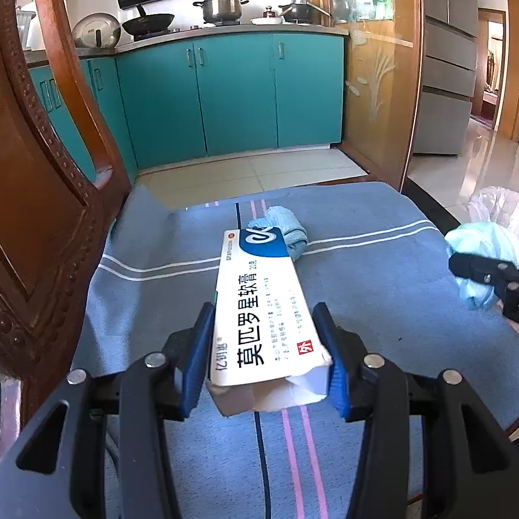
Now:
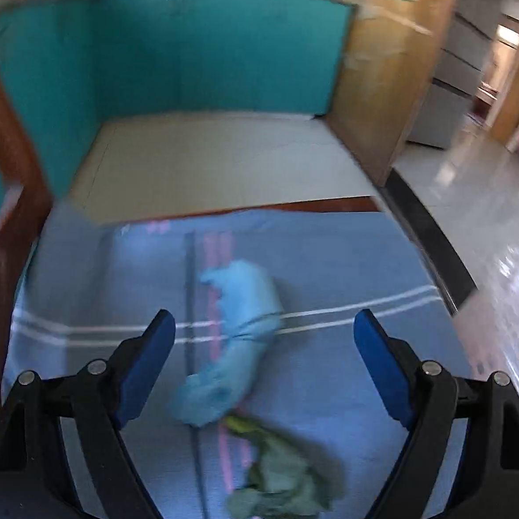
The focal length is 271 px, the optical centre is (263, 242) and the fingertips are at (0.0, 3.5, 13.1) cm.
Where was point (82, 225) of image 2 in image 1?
[155, 204]
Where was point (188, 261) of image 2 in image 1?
[236, 218]
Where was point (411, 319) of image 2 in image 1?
[411, 240]
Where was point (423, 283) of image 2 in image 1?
[420, 219]
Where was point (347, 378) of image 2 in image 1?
[363, 278]
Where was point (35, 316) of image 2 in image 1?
[117, 260]
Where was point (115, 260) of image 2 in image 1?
[180, 227]
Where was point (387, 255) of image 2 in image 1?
[387, 205]
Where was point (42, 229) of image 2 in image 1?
[125, 204]
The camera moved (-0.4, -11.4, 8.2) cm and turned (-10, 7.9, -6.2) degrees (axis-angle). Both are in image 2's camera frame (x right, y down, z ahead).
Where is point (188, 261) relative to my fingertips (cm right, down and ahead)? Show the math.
Same point in image 1: (236, 218)
Lens distortion: small
With the camera's turn undone = (236, 218) rotated by (10, -7.9, 6.2) degrees = (202, 163)
Disparity in y = 163 - 261 = -98 px
Pixels from centre = 163 - 242 = -79 px
Depth = (focal length · move down - pixels from centre · move ahead) / disparity = (271 · (-11.4) - (-79) · 8.2) / (-98) = (-3089.4 - (-647.8)) / (-98) = -2441.6 / (-98) = 24.9 cm
Right of the camera = (x - centre x) · depth / focal length = (188 - 263) · 24.9 / 271 = -6.9 cm
Down from the camera = (y - centre y) · depth / focal length = (261 - 242) · 24.9 / 271 = 1.7 cm
Offset = (right, down, depth) - fingertips = (-6.9, 1.7, 24.9) - (0.0, 3.5, 13.1) = (-6.9, -1.8, 11.8) cm
Is that point where the fingertips would close? no
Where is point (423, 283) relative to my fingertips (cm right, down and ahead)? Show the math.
Same point in image 1: (420, 219)
Lens distortion: too large to triangulate
Depth by eye ≈ 26.2 cm
Right of the camera ≈ 18.0 cm
Down from the camera ≈ 4.6 cm
Offset = (right, down, depth) - fingertips = (18.0, 4.6, 26.2) - (0.0, 3.5, 13.1) = (18.0, 1.1, 13.1) cm
Is that point where the fingertips would close? no
